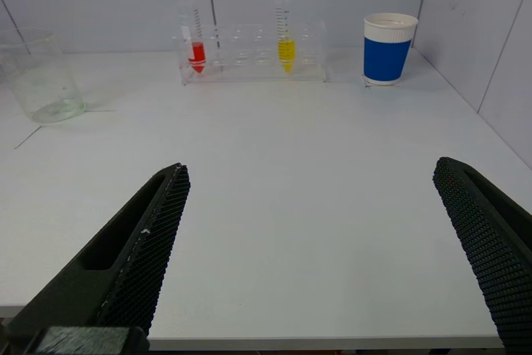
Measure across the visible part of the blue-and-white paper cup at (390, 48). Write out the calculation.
Physical size ≈ 6.3 cm
Edge pixels: (364, 48), (408, 49)
Apparent size = sqrt((408 - 364)^2 + (49 - 48)^2) = 44 px
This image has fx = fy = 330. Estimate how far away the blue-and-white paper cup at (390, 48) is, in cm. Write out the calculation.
Depth = focal length * physical size / apparent size = 330 * 6.3 / 44 = 47.2 cm
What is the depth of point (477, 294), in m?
0.232
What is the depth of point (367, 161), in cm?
35.9
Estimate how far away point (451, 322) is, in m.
0.217
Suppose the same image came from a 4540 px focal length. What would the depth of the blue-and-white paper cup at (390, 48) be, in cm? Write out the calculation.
Depth = focal length * physical size / apparent size = 4540 * 6.3 / 44 = 650.0 cm
